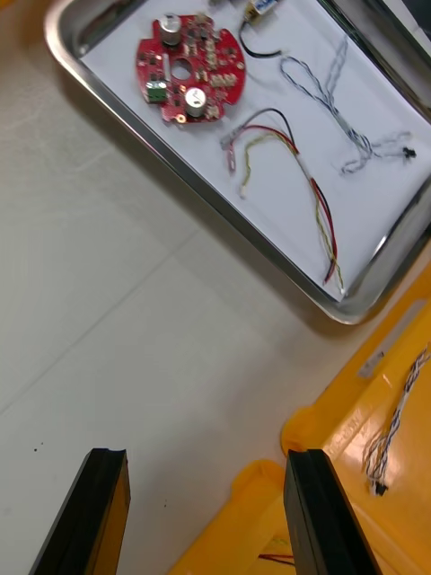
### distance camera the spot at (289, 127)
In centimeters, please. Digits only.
32.3

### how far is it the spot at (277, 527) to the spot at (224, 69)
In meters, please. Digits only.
0.345

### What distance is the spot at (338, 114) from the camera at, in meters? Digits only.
0.336

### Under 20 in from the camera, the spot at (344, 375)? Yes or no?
Yes

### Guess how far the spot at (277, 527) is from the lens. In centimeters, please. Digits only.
23.4

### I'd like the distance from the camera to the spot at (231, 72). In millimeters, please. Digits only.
290

